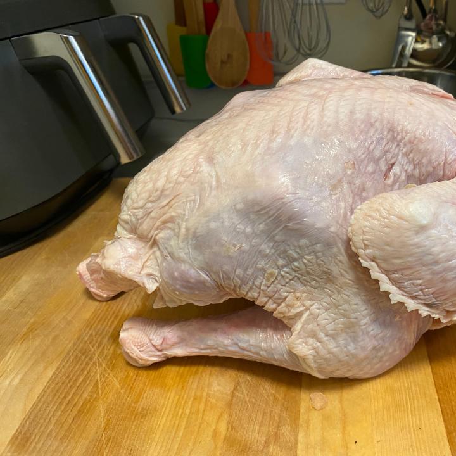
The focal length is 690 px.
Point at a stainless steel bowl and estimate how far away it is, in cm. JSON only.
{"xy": [447, 83], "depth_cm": 86.1}
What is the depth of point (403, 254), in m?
0.51
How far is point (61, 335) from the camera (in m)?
0.61
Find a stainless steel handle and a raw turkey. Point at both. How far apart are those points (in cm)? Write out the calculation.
Stainless steel handle: at (84, 78), depth ≈ 67.4 cm
Raw turkey: at (329, 227), depth ≈ 52.6 cm
Difference across the image ≈ 27.5 cm
Depth difference = 67.4 − 52.6 = 14.8 cm
Distance = √(difference across the image² + depth difference²) = √(27.5² + 14.8²) = 31.2 cm
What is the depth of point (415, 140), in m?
0.55
